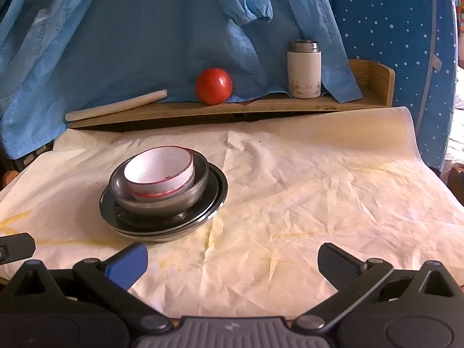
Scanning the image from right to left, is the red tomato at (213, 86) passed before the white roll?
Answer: yes
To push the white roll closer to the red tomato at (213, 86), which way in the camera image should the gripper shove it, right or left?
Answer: right
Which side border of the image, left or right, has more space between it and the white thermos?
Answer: left
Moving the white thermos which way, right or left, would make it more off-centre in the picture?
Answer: right
